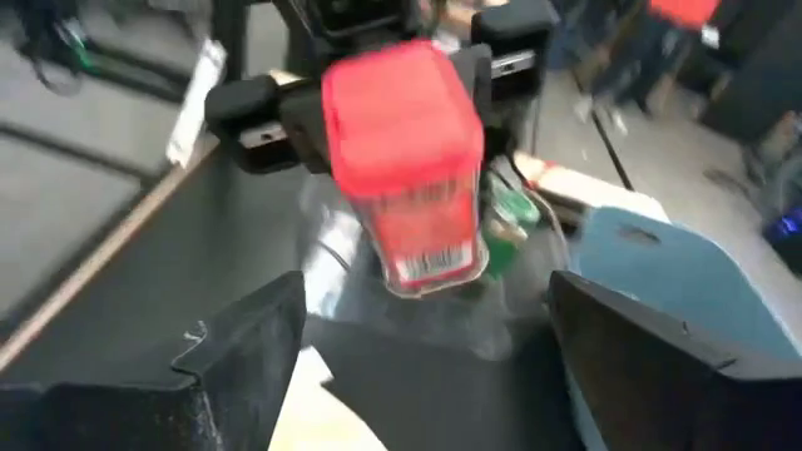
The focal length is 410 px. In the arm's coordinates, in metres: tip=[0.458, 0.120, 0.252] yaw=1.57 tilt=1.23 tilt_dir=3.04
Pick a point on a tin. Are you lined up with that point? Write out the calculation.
Tin: at (407, 164)
Going straight down, the gripper lands: below the picture
Offset right in the picture: about -0.013 m
Offset up in the picture: about 0.033 m
Picture right, in the arm's axes = (cos(yaw), sin(yaw)) = (cos(1.57), sin(1.57)) = (0.001, 1.000)
Picture up, in the arm's axes = (-sin(yaw), cos(yaw)) = (-1.000, 0.001)
Move = offset right * picture right + offset up * picture up = -0.013 * (0.001, 1.000) + 0.033 * (-1.000, 0.001) = (-0.033, -0.013) m
Target = tip + move = (0.458, 0.120) + (-0.033, -0.013) = (0.425, 0.107) m
Distance to move = sqrt((-0.033)^2 + (-0.013)^2) = 0.035 m
Lined up (within 0.02 m)? 0.035 >= 0.02, so no
